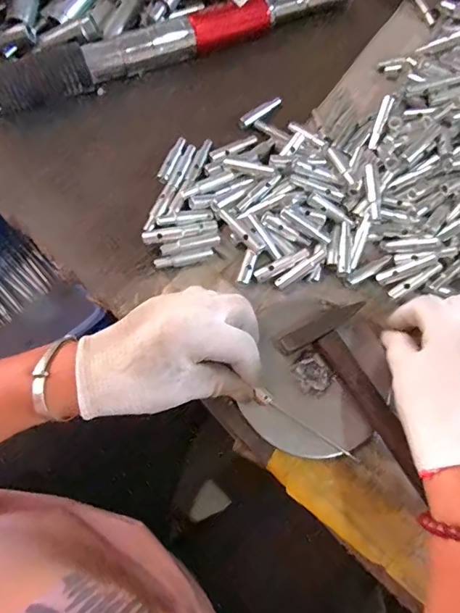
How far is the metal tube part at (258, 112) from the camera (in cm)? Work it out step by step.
Edges: (239, 125), (281, 99)
True span ≈ 5.0 cm
Span in pixels = √((281 − 239)² + (125 − 99)²) = 49 px
Focal length ≈ 420 px
Distance from the camera = focal length × true span / span in pixels = 420 × 5.0 / 49 = 42.9 cm
